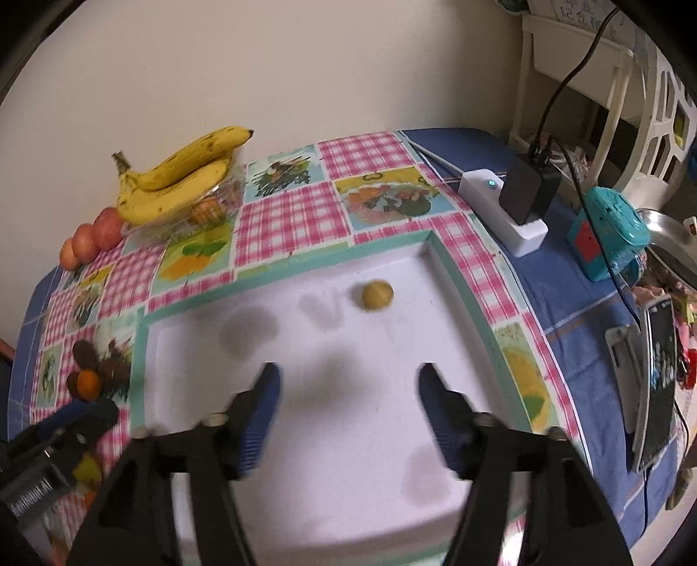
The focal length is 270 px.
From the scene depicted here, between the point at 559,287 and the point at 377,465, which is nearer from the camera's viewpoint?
the point at 377,465

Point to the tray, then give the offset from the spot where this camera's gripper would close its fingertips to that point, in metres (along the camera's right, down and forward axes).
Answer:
[348,457], offset (0.000, 0.072, 0.031)

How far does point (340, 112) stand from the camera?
355mm

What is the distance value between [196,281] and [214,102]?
29.1cm

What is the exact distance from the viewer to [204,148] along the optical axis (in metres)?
0.261

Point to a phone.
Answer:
(655, 387)

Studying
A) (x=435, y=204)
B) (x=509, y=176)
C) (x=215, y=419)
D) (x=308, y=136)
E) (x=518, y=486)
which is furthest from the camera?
(x=308, y=136)

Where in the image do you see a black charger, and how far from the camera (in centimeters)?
(518, 204), 20.7 centimeters

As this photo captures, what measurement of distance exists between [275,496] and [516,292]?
10.26 inches

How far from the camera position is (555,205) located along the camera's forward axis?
0.894 feet

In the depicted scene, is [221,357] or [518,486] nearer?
[518,486]

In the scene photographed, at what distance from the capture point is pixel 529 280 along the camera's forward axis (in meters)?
0.214

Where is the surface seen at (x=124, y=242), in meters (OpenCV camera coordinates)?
(-0.396, -0.101, 0.346)

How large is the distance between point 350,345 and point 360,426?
0.204 ft

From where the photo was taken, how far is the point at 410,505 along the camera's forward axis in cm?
13.7

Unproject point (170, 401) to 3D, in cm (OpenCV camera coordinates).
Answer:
(-15.9, 9.2, 19.0)

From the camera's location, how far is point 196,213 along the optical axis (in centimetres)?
29.0

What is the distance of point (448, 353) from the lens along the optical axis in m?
0.189

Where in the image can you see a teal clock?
(610, 235)

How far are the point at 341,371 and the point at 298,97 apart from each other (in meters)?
0.394

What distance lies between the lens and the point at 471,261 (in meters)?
0.228

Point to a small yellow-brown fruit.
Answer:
(377, 295)
